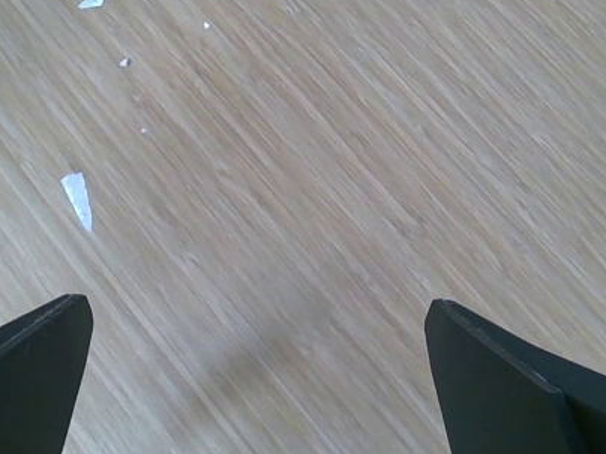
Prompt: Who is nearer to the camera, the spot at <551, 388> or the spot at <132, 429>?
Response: spot at <551, 388>

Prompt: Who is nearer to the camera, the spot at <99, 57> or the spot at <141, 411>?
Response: spot at <141, 411>

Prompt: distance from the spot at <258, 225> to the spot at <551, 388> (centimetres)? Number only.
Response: 24.8

